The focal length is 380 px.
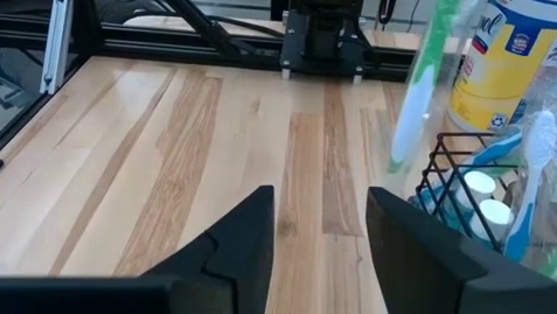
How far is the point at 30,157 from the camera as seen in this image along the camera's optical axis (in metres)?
0.420

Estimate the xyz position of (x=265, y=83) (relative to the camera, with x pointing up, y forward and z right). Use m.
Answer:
(0.108, 0.550, -0.018)

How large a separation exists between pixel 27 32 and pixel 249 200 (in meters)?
0.674

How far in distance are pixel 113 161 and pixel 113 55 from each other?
24.0 centimetres

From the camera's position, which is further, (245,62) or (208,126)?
(245,62)

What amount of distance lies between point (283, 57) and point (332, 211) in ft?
0.887

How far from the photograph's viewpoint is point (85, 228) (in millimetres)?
358

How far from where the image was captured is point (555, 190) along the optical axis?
7.33 inches

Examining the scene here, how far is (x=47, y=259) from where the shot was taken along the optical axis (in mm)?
333

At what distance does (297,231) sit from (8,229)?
267 mm

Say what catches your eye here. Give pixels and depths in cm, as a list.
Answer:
- station (460,188): 29.2 cm

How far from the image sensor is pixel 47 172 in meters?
0.406

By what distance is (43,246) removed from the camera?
13.47 inches

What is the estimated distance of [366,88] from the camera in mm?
554

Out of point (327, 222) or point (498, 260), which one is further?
point (327, 222)

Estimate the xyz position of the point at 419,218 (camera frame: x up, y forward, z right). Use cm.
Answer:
(-1.3, 8.2, 3.1)

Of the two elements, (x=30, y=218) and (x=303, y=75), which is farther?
(x=303, y=75)

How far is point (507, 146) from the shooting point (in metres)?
0.284
